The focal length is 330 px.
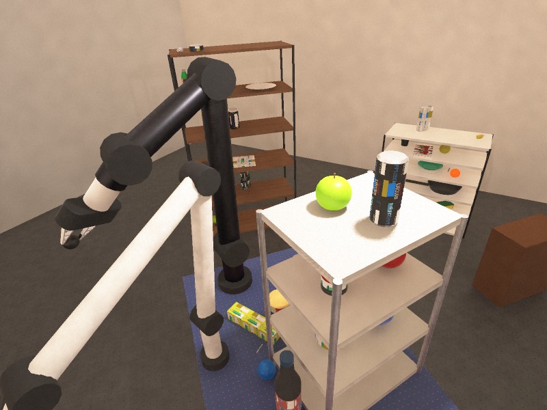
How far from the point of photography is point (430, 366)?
165.5 cm

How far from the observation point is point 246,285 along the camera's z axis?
1.173 m

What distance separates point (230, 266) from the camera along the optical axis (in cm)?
110.6

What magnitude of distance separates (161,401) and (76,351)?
1284 millimetres

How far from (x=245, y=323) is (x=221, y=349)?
115 millimetres

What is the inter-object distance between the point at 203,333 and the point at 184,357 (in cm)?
104.8

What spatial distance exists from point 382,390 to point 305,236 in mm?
521

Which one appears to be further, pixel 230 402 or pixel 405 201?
pixel 230 402

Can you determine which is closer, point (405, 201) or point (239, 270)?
point (405, 201)

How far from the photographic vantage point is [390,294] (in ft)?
2.273

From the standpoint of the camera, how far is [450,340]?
177.3cm

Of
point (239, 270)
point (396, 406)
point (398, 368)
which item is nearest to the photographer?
point (396, 406)

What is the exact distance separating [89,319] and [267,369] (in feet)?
1.683

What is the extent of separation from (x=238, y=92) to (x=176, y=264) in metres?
1.278

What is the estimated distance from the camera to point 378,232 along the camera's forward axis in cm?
61.1

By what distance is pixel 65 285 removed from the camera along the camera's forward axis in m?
2.278

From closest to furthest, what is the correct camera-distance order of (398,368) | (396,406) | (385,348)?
(385,348) → (396,406) → (398,368)

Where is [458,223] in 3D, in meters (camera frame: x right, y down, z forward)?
(0.357, 0.035, 0.644)

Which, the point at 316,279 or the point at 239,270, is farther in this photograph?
the point at 239,270

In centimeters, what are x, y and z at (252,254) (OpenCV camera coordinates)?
(-15.4, 36.6, 246.2)

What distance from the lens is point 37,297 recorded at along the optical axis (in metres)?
2.191

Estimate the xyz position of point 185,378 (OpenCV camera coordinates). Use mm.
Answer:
(-438, 865, 1664)

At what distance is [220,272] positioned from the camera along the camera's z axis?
4.010ft
